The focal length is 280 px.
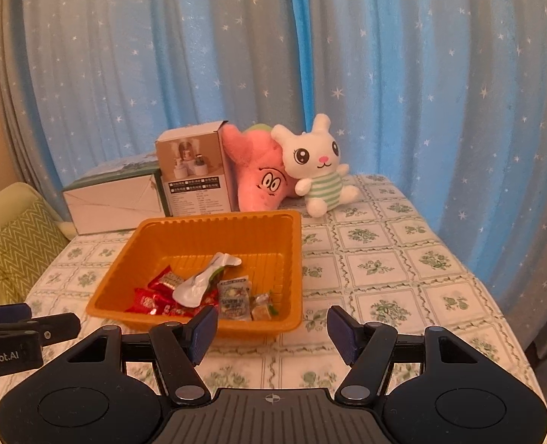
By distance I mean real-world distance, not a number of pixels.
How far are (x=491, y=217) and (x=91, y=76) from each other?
4.766ft

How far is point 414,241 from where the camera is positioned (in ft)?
1.467

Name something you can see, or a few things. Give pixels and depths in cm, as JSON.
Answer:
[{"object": "white pouch", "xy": [199, 283], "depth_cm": 37.3}, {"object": "orange plastic tray", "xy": [205, 228], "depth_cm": 44.9}]

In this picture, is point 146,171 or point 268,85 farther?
point 268,85

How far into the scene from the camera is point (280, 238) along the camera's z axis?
441mm

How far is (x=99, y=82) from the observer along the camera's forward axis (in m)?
0.802

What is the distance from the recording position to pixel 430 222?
0.807 metres

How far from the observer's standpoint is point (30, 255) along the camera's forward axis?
0.881 metres

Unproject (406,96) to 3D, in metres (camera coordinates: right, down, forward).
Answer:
(0.354, -0.343, 0.645)

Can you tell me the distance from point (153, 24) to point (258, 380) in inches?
38.48

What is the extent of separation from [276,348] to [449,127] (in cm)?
71.8

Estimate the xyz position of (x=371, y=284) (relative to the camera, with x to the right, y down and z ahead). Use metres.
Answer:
(0.139, 0.087, 0.377)

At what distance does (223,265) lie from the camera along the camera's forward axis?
1.345 ft

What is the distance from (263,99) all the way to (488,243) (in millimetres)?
839

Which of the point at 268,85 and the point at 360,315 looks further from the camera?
the point at 268,85

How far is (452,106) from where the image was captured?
60.9 centimetres

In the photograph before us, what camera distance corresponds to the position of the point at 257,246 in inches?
17.77

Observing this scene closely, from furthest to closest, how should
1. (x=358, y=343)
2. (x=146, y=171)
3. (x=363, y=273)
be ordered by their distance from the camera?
(x=146, y=171)
(x=363, y=273)
(x=358, y=343)
